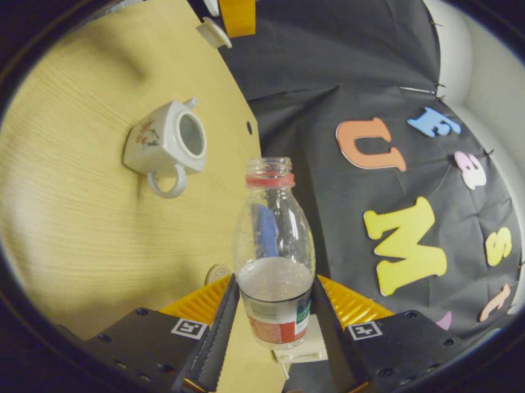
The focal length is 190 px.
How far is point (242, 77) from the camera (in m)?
0.88
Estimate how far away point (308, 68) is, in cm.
88.3
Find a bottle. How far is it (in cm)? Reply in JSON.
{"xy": [273, 235], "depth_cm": 11.6}
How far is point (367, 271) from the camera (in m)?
0.57
